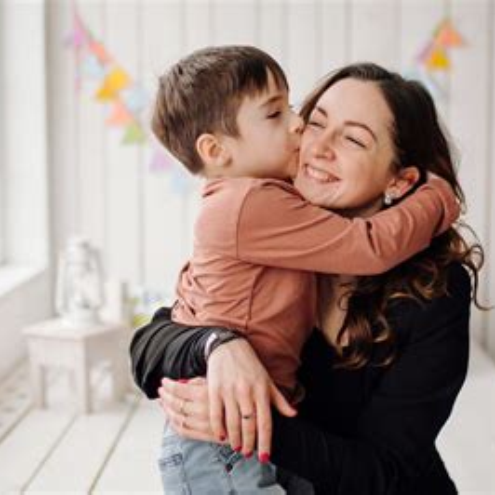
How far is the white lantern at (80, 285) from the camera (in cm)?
352.7
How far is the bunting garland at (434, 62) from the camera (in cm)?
408.2
